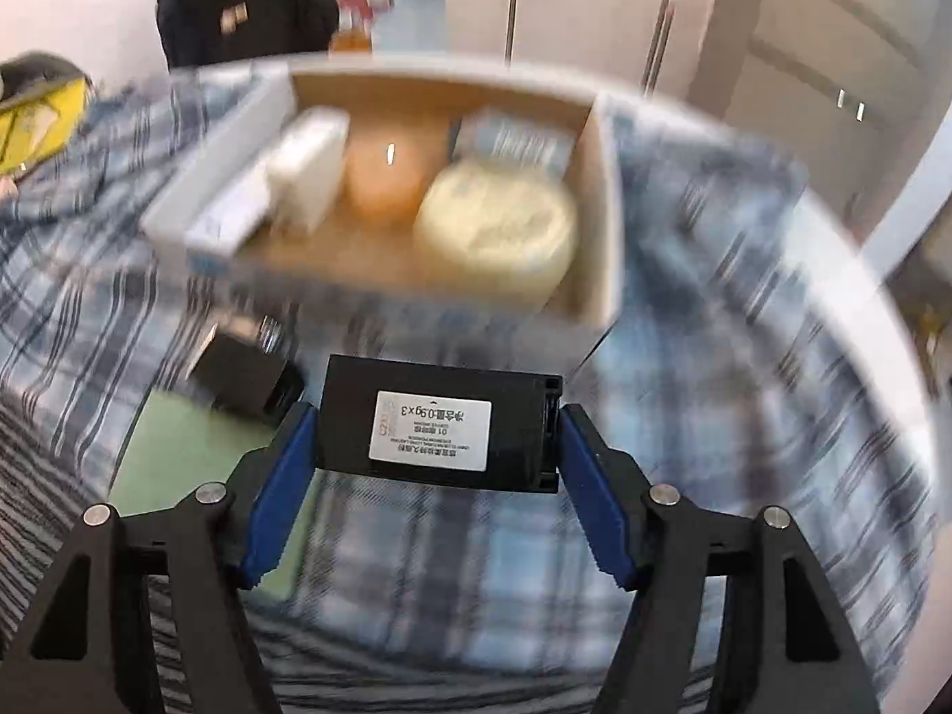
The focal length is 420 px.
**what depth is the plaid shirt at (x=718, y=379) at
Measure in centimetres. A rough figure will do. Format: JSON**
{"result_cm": 18}

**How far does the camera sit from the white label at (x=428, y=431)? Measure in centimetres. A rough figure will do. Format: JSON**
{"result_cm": 11}

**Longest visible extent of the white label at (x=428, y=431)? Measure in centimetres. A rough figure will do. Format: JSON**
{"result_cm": 3}

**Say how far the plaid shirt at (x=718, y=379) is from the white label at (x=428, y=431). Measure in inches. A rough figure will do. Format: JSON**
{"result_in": 6}

